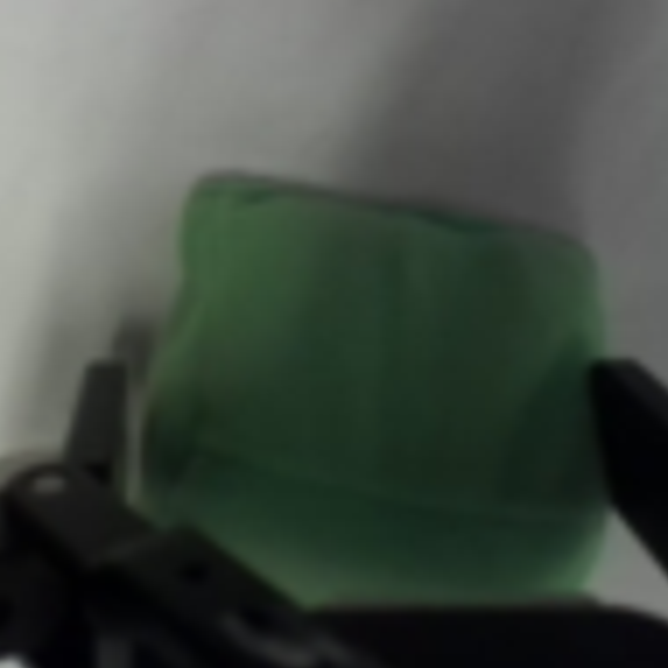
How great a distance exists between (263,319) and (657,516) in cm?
6.8

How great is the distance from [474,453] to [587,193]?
0.218 feet

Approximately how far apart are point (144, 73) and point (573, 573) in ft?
0.398

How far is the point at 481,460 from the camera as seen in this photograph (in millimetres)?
147

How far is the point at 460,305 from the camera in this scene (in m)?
0.157

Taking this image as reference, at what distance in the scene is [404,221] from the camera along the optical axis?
0.162m

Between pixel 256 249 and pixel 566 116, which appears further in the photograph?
pixel 566 116

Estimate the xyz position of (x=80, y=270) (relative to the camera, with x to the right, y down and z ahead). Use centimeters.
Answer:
(-5.4, -1.3, 17.5)

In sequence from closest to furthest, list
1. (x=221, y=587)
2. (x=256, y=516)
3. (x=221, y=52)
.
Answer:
(x=221, y=587), (x=256, y=516), (x=221, y=52)

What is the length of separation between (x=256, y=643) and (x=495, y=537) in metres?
0.072

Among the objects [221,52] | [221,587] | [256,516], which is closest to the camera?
[221,587]

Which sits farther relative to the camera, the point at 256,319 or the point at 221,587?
the point at 256,319

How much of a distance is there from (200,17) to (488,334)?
8.5cm

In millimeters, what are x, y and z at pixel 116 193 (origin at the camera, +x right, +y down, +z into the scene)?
(-46, -29, 173)

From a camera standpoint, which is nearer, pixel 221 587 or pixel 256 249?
pixel 221 587

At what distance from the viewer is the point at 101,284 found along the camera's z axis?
176 millimetres

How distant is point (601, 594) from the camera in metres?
0.198

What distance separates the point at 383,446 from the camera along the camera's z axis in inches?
5.77

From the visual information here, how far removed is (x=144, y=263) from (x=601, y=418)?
9.2cm

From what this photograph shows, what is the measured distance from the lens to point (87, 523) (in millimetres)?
98

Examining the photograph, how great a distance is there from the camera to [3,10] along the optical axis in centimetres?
16.3

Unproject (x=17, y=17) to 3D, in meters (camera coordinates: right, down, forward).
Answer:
(-0.065, -0.065, 0.164)

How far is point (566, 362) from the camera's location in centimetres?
15.9
